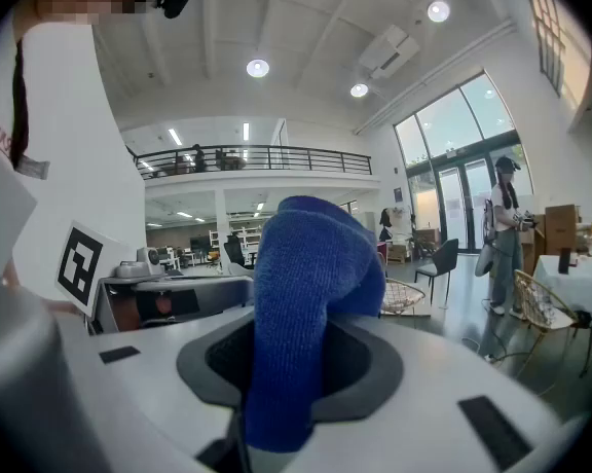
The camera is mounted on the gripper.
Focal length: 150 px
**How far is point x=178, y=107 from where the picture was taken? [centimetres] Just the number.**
306.4

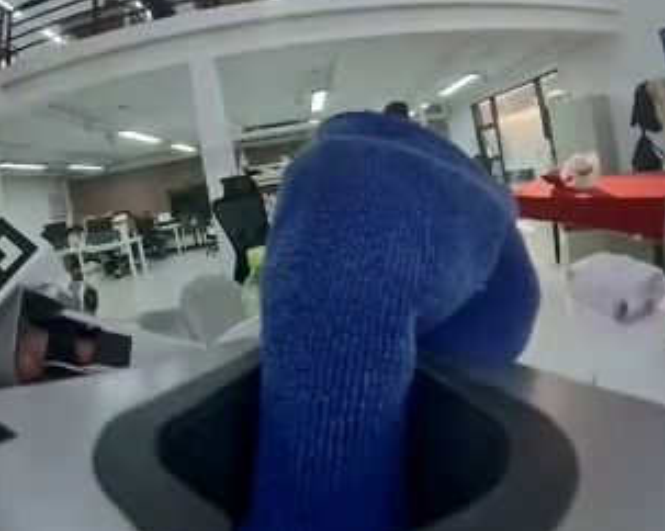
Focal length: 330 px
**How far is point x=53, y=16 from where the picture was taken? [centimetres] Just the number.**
258.3

